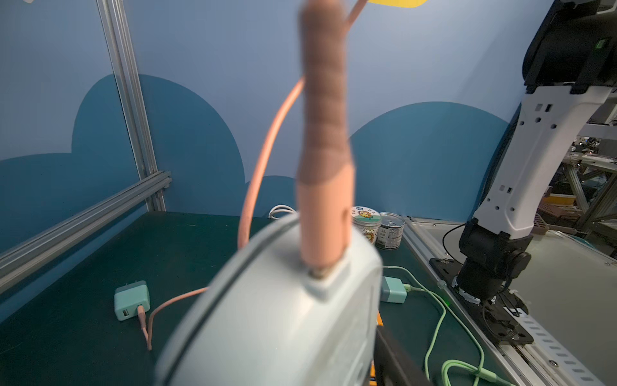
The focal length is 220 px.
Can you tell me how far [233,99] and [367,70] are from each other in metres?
0.33

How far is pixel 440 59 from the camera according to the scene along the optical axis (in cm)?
53.6

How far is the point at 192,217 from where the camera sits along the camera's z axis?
1.844 feet

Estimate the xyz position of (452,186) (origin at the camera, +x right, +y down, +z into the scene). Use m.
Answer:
(0.469, -0.068, 0.682)

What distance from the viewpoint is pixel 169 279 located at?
1.265 feet

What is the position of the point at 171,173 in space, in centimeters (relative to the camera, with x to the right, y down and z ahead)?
(-36.2, -9.2, 58.7)

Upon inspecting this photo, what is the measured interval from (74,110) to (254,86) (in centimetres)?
35.0

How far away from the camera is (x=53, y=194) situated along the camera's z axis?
1.284ft

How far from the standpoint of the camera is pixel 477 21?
51.1 centimetres

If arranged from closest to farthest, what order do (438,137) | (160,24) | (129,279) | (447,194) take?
(129,279) < (160,24) < (438,137) < (447,194)

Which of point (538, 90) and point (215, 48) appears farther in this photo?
point (215, 48)

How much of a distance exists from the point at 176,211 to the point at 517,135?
30.18 inches

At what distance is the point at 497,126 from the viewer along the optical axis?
0.62m

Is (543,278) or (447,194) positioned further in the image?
(447,194)

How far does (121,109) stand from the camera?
508 millimetres

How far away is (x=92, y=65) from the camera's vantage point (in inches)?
17.23

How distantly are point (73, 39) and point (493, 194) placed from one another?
0.80 metres
